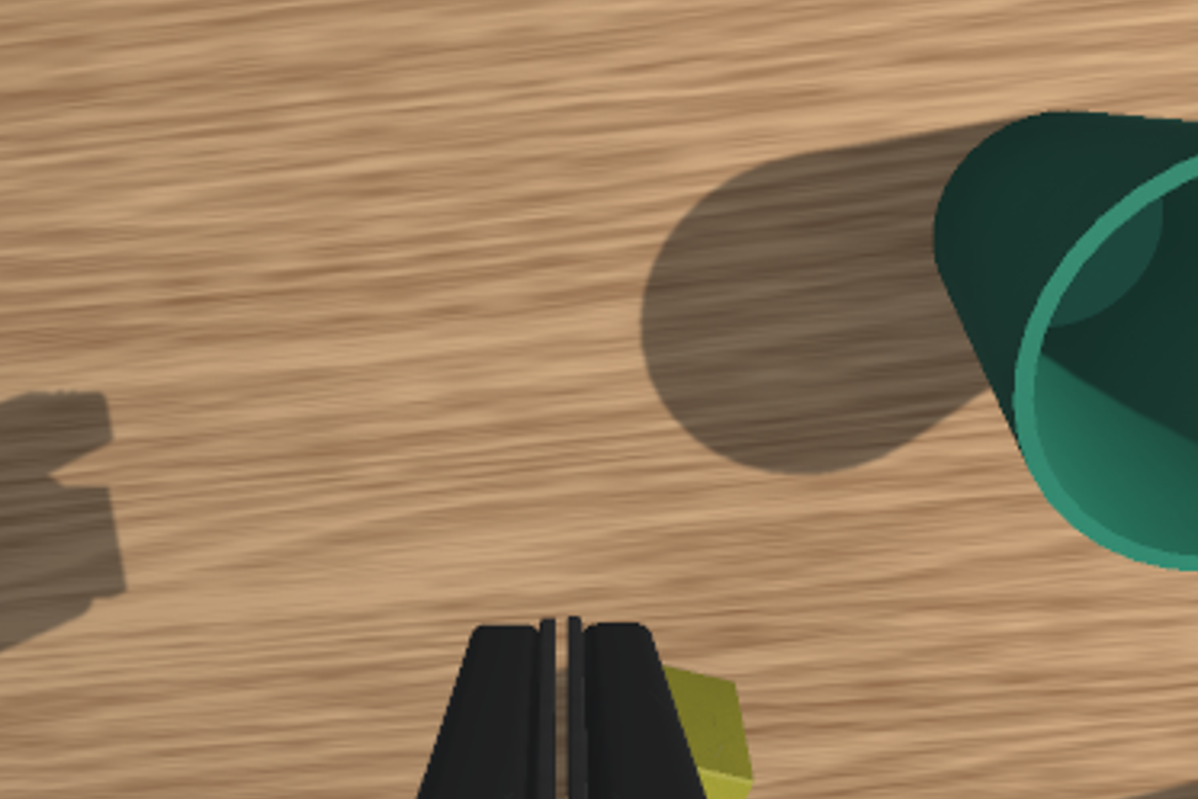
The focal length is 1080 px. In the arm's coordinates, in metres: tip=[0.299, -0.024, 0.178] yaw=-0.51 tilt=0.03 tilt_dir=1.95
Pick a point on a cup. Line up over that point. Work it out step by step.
Cup: pixel (1183, 328)
Going straight down, the gripper lands at: (575, 226)
Gap right in the picture ≈ 0.125 m
Gap up in the picture ≈ -0.014 m
Picture right, in the arm's axes = (cos(yaw), sin(yaw)) = (cos(-0.51), sin(-0.51)) = (0.873, -0.488)
Picture up, in the arm's axes = (-sin(yaw), cos(yaw)) = (0.488, 0.873)
Move = gap right × picture right + gap up × picture up = 0.125 × (0.873, -0.488) + (-0.014) × (0.488, 0.873) = (0.102, -0.073) m
Goal = tip + move = (0.299, -0.024) + (0.102, -0.073) = (0.401, -0.097) m
Distance to move = √(0.102² + (-0.073)²) = 0.125 m
Lined up before moving (within 0.02 m)? 0.125 ≥ 0.02, so no
